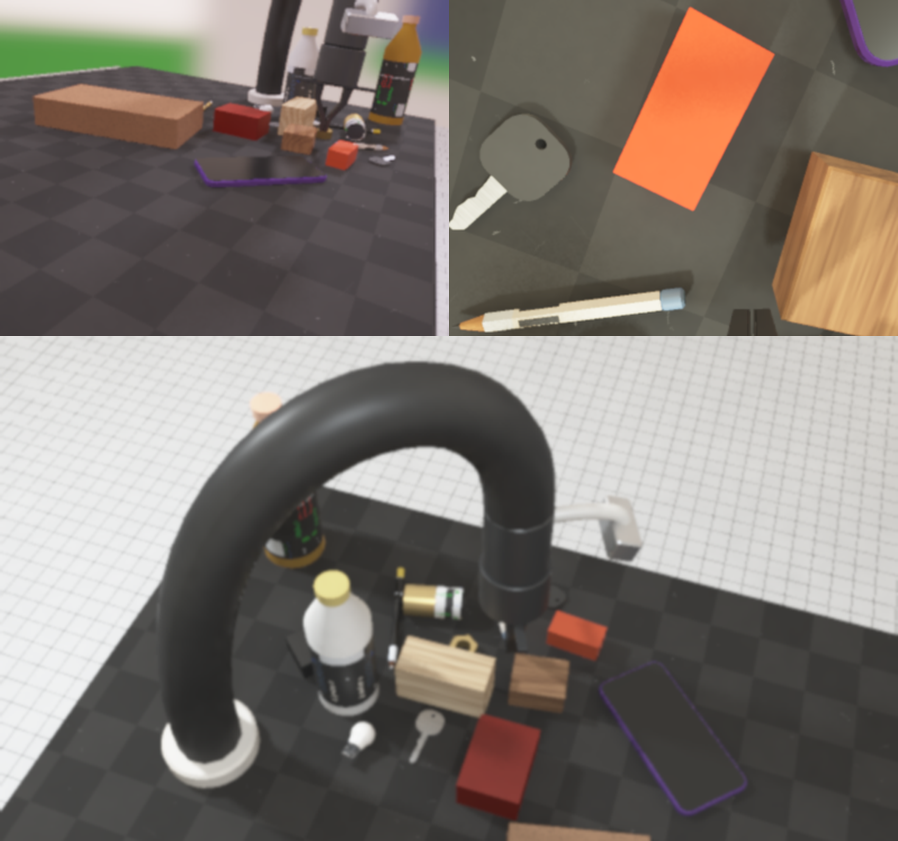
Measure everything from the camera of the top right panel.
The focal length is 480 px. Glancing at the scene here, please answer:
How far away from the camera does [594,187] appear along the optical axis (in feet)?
0.595

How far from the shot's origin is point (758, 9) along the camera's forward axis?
0.538 ft

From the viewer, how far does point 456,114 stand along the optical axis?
0.592 ft

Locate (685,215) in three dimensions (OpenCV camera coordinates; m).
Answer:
(0.005, 0.018, 0.180)

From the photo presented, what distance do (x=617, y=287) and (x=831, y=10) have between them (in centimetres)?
12.8

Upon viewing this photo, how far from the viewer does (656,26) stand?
168 millimetres

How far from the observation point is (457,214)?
18.5 centimetres

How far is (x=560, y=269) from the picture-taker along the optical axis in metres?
0.189

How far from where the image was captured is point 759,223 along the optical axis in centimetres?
17.9

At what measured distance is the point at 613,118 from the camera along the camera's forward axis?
0.577 feet

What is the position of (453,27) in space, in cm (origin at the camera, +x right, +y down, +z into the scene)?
(-7.2, -4.6, 17.5)

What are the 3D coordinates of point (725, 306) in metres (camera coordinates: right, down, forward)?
(0.021, 0.056, 0.187)

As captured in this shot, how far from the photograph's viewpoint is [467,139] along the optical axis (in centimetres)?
18.2
